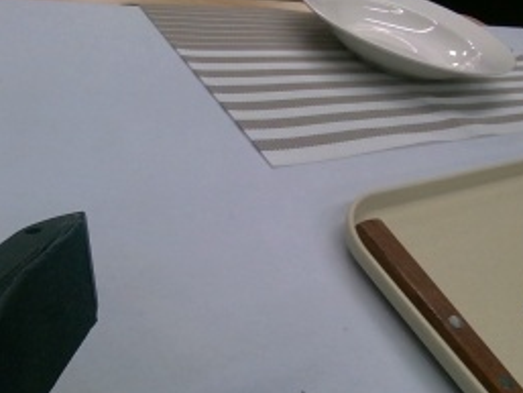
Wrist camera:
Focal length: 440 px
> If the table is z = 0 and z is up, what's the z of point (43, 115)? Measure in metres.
0.000m
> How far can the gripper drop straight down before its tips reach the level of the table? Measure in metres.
0.074m
